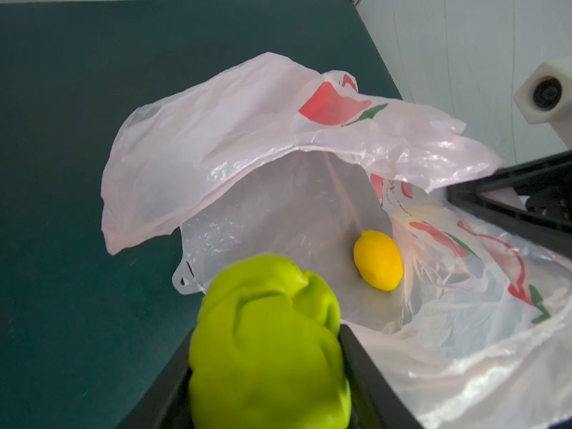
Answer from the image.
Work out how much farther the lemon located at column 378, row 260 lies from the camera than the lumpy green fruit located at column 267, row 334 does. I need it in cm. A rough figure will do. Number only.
30
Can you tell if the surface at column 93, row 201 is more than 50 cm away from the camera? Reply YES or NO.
NO
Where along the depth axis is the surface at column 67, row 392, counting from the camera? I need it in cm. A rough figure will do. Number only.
21
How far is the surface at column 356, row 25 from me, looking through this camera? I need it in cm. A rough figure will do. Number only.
54
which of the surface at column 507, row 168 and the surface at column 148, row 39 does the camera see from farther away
surface at column 148, row 39
